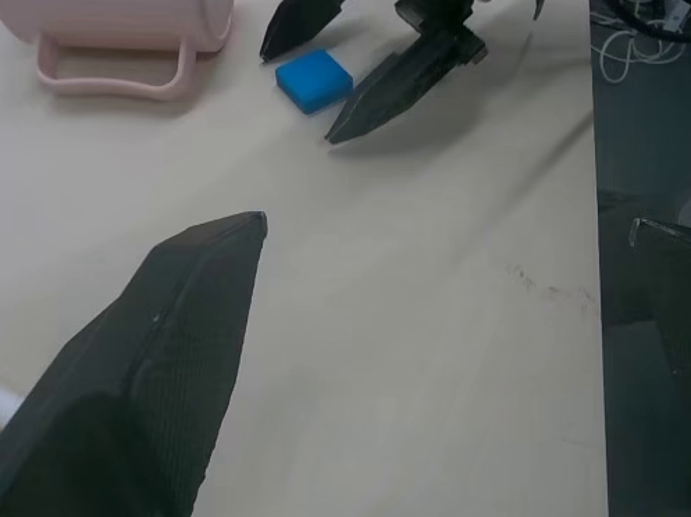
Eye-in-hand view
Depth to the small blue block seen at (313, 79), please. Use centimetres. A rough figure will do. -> Close to 30 centimetres.
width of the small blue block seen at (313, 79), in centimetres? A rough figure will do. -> roughly 3 centimetres
